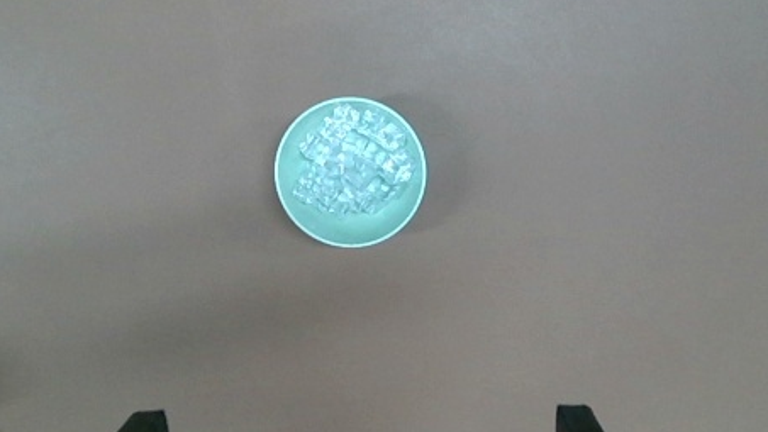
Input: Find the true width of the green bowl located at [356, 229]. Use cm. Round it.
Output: 14 centimetres
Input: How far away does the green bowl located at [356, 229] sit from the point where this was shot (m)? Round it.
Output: 0.61 metres
